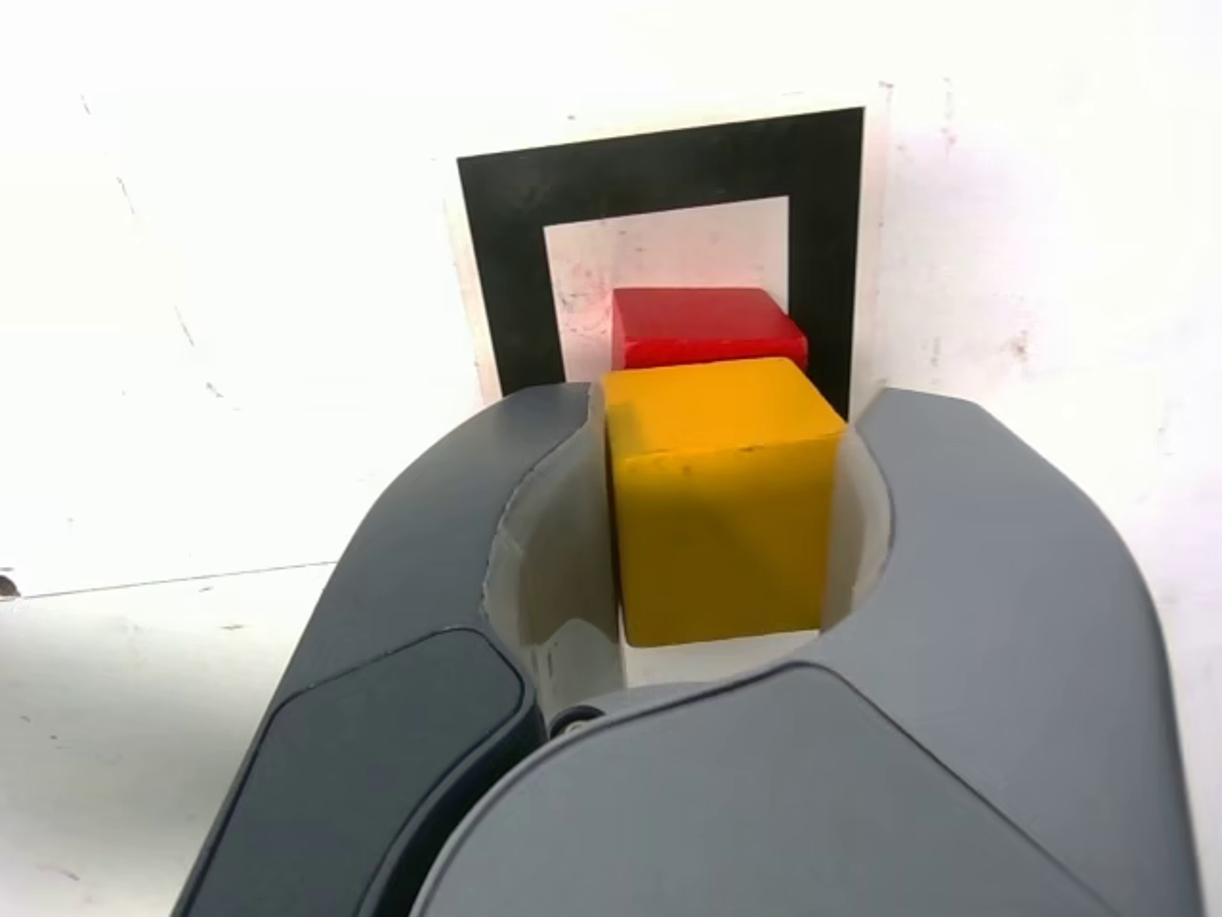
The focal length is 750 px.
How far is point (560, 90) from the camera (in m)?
0.170
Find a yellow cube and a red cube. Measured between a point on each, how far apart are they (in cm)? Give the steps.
Yellow cube: pixel (722, 499), depth ≈ 12.0 cm
Red cube: pixel (707, 323), depth ≈ 17.1 cm
Offset in the image plane ≈ 3.8 cm
Depth offset = 17.1 - 12.0 = 5.1 cm
Distance = √(offset in the image plane² + depth offset²) = √(3.8² + 5.1²) = 6.4 cm
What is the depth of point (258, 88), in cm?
16.6
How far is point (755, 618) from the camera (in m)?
0.128
